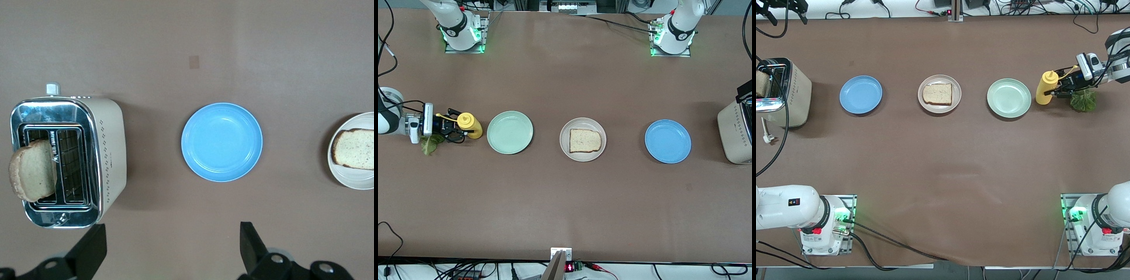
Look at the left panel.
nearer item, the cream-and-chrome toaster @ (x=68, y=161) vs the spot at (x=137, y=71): The cream-and-chrome toaster @ (x=68, y=161).
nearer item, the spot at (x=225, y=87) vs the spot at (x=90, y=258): The spot at (x=90, y=258).
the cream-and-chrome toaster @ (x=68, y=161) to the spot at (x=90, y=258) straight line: 34.3 centimetres.
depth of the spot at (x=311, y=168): 58.6 centimetres.
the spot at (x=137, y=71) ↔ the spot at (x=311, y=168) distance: 50.5 centimetres.
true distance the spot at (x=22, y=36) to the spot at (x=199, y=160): 51.9 centimetres.
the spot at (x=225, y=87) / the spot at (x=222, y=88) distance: 1.0 centimetres.
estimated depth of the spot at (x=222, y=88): 55.0 centimetres.
